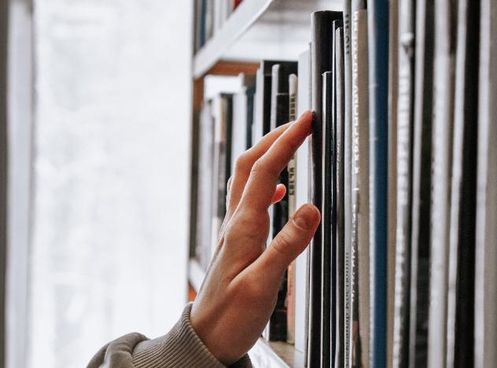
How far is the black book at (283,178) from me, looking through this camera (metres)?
0.725 m
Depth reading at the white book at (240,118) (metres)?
0.927 m
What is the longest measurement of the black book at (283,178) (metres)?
0.236 m
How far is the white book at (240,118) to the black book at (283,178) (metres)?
0.216 m
